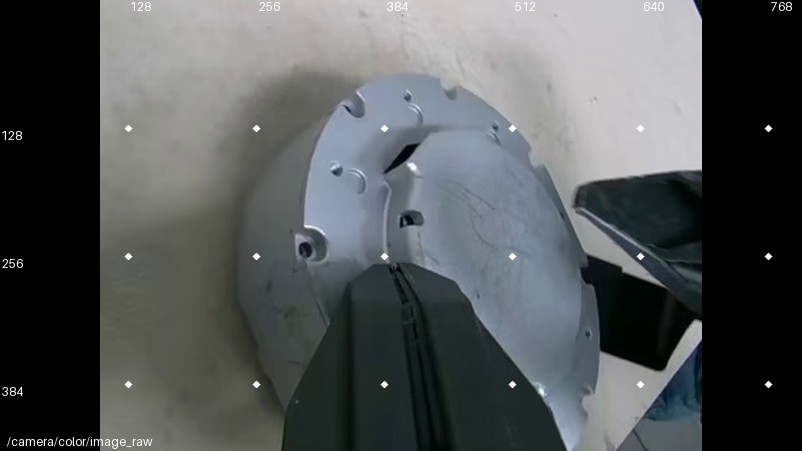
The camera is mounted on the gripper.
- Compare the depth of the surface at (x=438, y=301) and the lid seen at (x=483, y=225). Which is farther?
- Looks like the lid seen at (x=483, y=225).
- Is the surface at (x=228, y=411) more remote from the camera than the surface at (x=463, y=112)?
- no
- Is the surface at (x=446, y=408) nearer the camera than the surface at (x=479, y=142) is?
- yes
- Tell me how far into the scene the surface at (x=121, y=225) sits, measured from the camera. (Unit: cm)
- The surface at (x=121, y=225) sits about 11.1 centimetres away.
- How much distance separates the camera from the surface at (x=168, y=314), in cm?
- Roughly 11.3 centimetres.
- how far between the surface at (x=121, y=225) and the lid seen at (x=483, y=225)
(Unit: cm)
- Approximately 7.5 centimetres.
